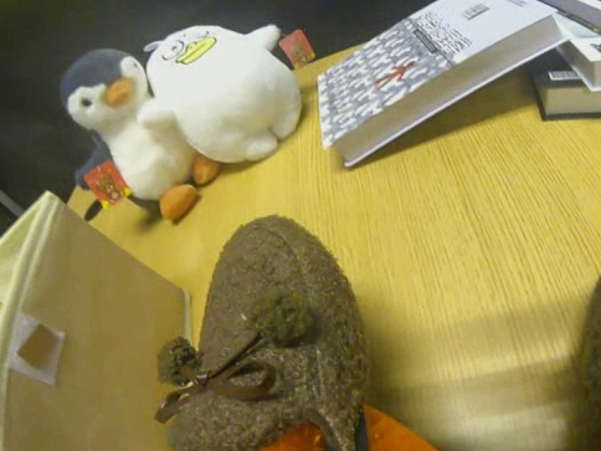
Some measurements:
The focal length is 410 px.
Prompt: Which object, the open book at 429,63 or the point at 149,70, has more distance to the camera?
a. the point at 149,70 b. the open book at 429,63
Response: a.

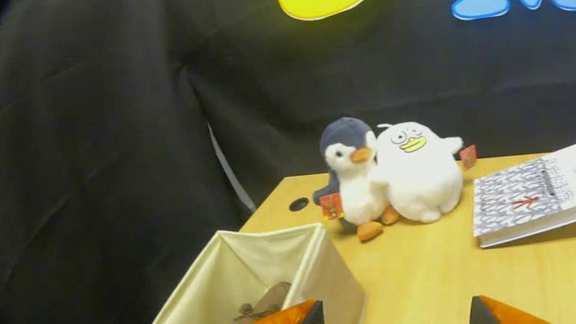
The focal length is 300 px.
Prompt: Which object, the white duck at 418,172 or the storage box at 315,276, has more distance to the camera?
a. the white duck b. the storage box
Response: a.

